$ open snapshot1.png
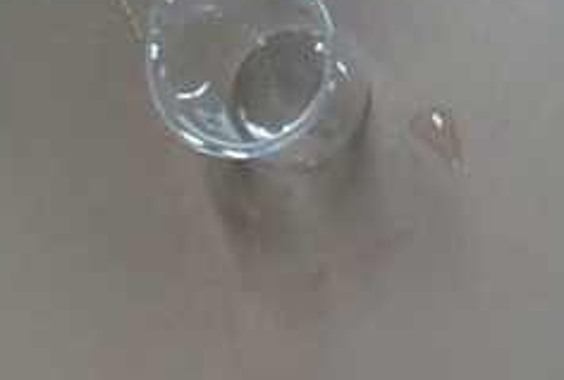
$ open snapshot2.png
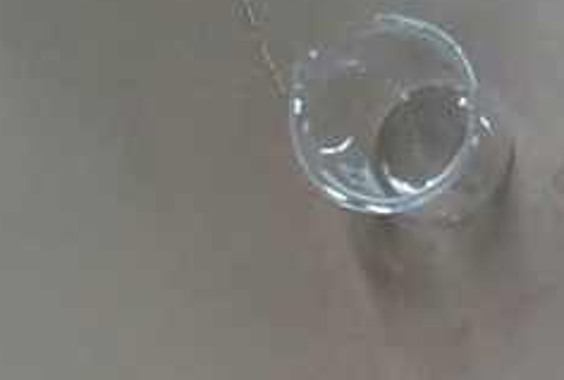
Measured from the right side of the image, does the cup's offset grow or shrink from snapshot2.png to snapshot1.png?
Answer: grow
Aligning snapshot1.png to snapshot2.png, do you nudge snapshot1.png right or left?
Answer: right
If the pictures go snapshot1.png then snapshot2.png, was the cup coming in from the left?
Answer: yes
